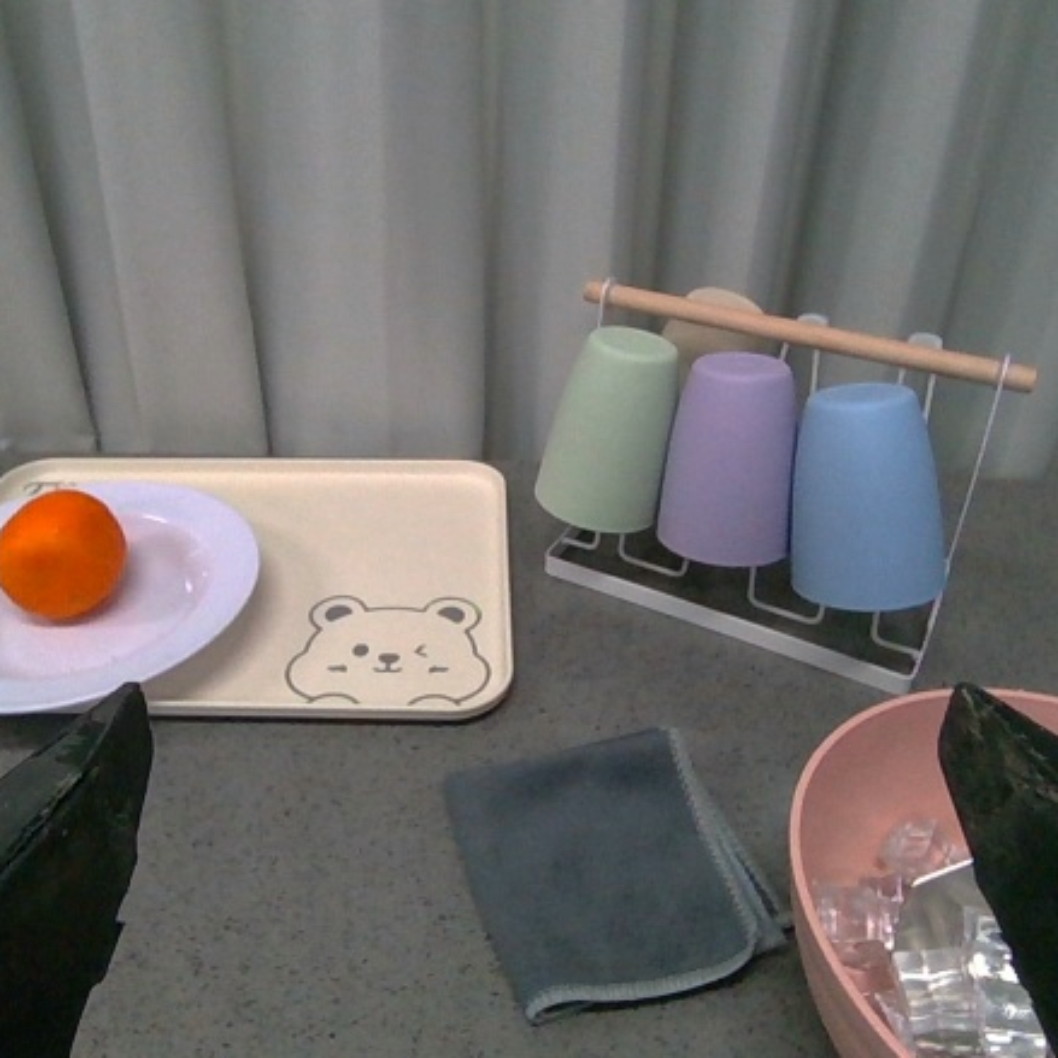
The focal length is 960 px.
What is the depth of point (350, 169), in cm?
66.5
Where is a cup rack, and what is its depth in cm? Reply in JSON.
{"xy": [736, 622], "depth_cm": 57.8}
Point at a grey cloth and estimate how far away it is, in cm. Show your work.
Location: (615, 866)
Edge pixels: (475, 903), (739, 845)
Size in the image = √((739 − 475)² + (903 − 845)²) = 270 px
Real size ≈ 12.3 cm
Depth = focal length × real size / size in the image = 960 × 12.3 / 270 = 43.7 cm
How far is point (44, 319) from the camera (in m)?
0.734
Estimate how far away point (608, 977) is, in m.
0.381
